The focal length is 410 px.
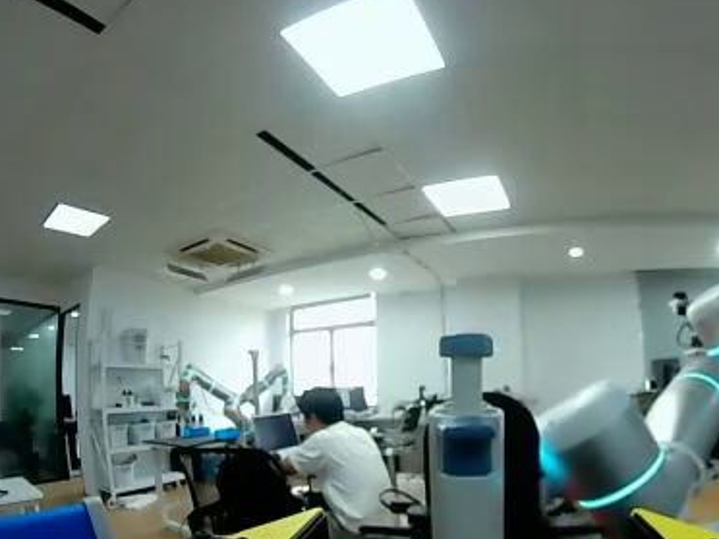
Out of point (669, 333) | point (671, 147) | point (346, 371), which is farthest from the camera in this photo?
point (346, 371)

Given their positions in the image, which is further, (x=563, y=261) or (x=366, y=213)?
(x=563, y=261)

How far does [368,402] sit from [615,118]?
15.231 ft

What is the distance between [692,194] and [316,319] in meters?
5.038

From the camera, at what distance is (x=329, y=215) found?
3681 mm

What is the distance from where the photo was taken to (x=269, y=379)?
3.503m

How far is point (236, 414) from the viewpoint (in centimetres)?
271.7

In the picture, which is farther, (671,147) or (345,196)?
(345,196)

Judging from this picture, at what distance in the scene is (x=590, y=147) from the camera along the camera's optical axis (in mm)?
2370

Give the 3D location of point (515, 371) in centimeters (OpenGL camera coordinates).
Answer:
(195.5, -128.0, -479.6)

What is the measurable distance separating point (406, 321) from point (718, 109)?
14.823 ft

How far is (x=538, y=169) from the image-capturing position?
275.2 centimetres

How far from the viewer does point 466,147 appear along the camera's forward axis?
102.27 inches

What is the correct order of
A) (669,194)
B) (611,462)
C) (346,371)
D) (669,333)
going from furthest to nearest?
(346,371) > (669,333) > (669,194) > (611,462)

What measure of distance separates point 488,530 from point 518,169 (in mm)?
3022

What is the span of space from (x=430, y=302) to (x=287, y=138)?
11.633 feet

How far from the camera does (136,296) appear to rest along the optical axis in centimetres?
456.9

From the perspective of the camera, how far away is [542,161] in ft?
8.671

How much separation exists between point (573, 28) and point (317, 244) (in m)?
3.314

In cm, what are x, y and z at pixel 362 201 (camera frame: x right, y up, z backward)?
(0.6, 56.4, -341.6)

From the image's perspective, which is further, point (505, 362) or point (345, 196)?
point (505, 362)

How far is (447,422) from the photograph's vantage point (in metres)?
0.113

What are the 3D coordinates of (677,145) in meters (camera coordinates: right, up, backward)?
(2.003, 0.990, -2.086)
